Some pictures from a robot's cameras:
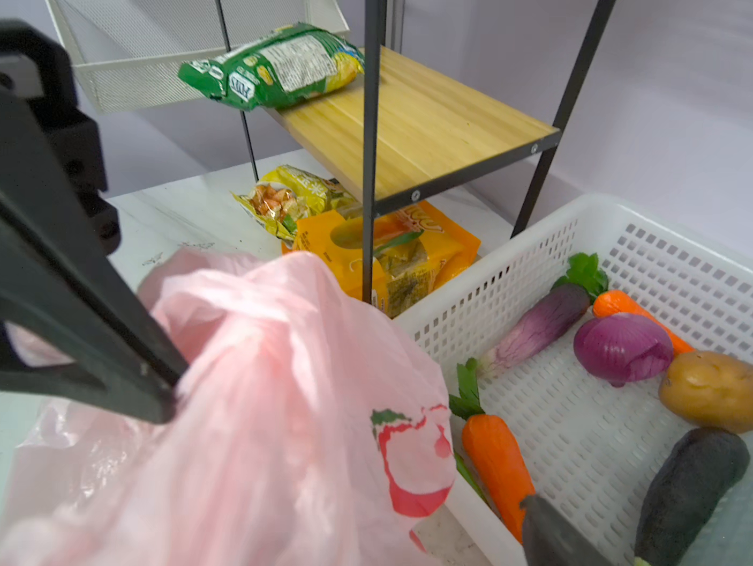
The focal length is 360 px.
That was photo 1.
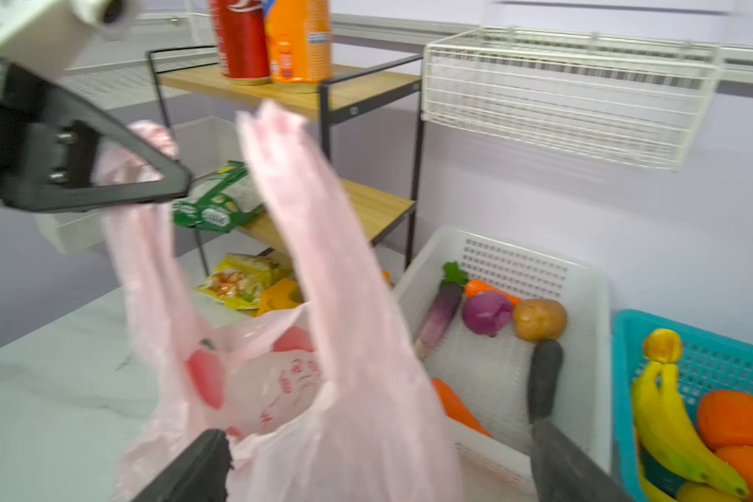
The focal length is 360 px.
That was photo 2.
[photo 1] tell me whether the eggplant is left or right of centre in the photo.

right

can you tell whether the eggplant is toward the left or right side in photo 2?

right

